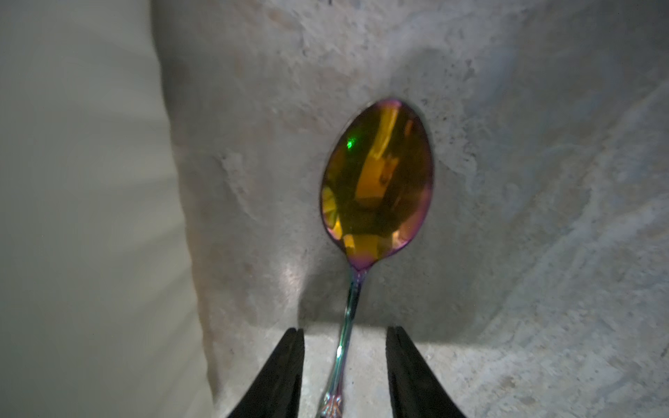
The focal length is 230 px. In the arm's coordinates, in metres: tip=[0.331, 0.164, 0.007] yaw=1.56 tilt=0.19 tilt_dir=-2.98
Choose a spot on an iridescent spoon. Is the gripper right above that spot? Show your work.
Iridescent spoon: pixel (377, 177)
Going straight down, the gripper lands at: (339, 333)
Offset right in the image ≈ 0.012 m
Offset up in the image ≈ 0.062 m
Image right, in the arm's axes = (cos(yaw), sin(yaw)) = (cos(1.56), sin(1.56)) = (0.011, 1.000)
Image up, in the arm's axes = (-sin(yaw), cos(yaw)) = (-1.000, 0.011)
Move = offset right · image right + offset up · image up = 0.012 · (0.011, 1.000) + 0.062 · (-1.000, 0.011) = (-0.062, 0.013) m
Target = tip + move = (0.331, 0.164) + (-0.062, 0.013) = (0.269, 0.177) m
Distance to move = √((-0.062)² + 0.013²) = 0.063 m
Lined up (within 0.02 m)? 0.063 ≥ 0.02, so no
